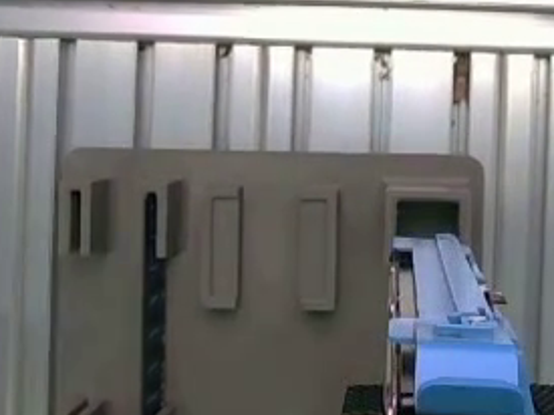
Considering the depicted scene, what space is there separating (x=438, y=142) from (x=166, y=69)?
0.465 ft

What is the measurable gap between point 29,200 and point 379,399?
0.31m

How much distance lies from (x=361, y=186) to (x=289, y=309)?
0.229 ft

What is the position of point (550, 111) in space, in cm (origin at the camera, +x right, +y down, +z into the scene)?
(13.6, -4.7, 38.3)

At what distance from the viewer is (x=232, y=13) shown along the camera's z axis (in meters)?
0.40

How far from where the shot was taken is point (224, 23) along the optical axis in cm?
40.4

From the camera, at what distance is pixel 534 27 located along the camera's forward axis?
380mm

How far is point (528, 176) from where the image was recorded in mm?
388

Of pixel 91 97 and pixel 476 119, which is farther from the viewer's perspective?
pixel 91 97

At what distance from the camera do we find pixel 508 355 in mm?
139

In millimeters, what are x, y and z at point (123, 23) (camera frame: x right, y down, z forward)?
(-77, -94, 412)

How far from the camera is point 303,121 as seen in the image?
0.40 metres

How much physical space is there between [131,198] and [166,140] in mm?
33

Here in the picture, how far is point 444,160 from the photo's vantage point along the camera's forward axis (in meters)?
0.39

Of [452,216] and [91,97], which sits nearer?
[452,216]

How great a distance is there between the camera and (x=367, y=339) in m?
0.40

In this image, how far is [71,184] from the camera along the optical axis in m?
0.39

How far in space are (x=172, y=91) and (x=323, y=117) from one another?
77 mm

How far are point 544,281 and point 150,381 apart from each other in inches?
7.77

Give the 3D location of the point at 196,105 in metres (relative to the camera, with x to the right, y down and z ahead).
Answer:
(-0.040, -0.052, 0.410)
